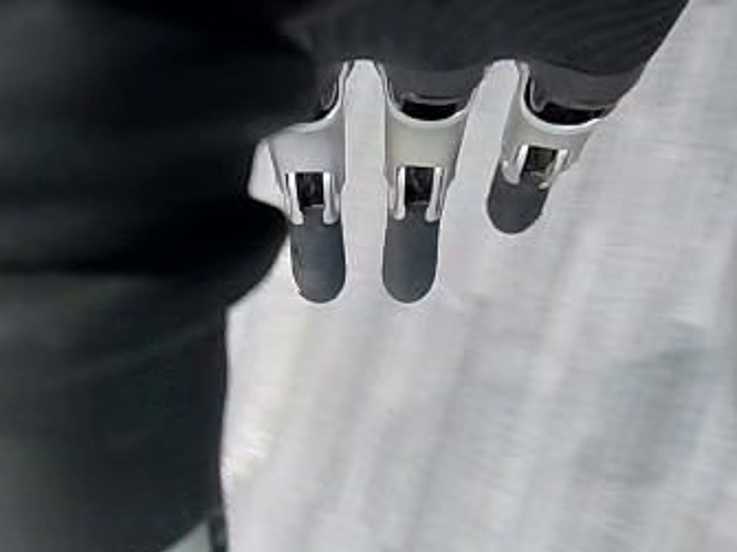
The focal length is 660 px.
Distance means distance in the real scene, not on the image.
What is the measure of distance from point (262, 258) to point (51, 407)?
0.82 inches

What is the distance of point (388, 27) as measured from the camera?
0.079m

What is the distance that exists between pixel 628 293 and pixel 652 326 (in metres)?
0.033

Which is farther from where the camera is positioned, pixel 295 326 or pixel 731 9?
pixel 295 326

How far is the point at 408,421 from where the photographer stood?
63.6cm

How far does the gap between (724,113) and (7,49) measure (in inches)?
22.64

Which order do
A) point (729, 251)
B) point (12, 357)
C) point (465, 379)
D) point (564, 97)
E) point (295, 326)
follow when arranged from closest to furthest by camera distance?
1. point (12, 357)
2. point (564, 97)
3. point (729, 251)
4. point (465, 379)
5. point (295, 326)

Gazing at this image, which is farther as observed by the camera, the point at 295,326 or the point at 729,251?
the point at 295,326

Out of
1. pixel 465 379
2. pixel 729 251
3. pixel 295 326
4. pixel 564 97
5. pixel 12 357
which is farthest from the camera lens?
pixel 295 326

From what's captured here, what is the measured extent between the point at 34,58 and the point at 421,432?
2.006ft

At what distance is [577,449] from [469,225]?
0.225 m

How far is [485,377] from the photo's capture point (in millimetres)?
600

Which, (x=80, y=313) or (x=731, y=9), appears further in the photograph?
(x=731, y=9)

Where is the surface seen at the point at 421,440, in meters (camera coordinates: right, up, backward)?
(0.051, -0.159, -0.625)

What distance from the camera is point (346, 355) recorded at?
0.687 meters

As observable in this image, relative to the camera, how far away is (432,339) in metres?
0.634

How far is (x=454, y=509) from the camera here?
23.58 inches

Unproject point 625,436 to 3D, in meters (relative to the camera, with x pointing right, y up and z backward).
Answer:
(0.209, -0.131, -0.528)

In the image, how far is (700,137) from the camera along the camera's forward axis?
0.526m

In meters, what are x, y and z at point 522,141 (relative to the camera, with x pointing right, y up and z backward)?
(0.033, 0.029, -0.144)

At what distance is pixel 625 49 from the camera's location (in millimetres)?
95

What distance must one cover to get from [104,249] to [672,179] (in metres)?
0.558

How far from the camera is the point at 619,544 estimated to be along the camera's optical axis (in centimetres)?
52.0
